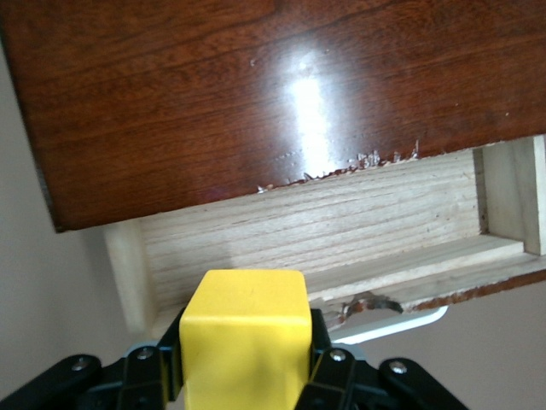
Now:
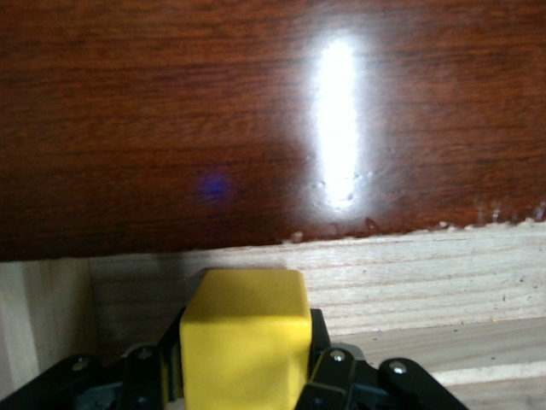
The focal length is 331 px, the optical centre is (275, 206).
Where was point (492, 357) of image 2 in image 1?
[418, 264]
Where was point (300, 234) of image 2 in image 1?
[271, 184]
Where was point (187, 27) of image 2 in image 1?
[202, 94]
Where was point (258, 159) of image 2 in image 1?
[245, 150]
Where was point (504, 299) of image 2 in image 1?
[428, 230]
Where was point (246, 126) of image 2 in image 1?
[236, 136]
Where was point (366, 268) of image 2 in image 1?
[329, 222]
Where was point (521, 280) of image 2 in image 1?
[437, 216]
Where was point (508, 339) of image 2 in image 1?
[431, 254]
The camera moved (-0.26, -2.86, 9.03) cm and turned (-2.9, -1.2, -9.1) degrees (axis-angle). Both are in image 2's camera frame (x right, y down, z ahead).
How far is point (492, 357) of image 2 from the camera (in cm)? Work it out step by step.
Match in image 1: (418, 264)
Lens distortion: small
With the camera's turn undone = (418, 264) rotated by (2.9, 1.2, 9.1) degrees = (415, 270)
Disparity in y = 270 - 357 = -87 px
Pixels from centre = 270 - 206 = 64 px
Depth = (focal length * move down - pixels from centre * move ahead) / disparity = (331 * (-2.86) - 64 * 9.03) / (-87) = (-946.66 - 577.92) / (-87) = -1524.58 / (-87) = 17.5 cm
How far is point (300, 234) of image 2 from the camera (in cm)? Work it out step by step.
Match in image 1: (271, 184)
Lens distortion: small
With the camera's turn undone = (271, 184) rotated by (2.9, 1.2, 9.1) degrees = (283, 167)
Disparity in y = 167 - 234 = -67 px
Pixels from centre = 167 - 206 = -39 px
Depth = (focal length * move down - pixels from centre * move ahead) / disparity = (331 * (-2.86) - (-39) * 9.03) / (-67) = (-946.66 - (-352.17)) / (-67) = -594.49 / (-67) = 8.9 cm
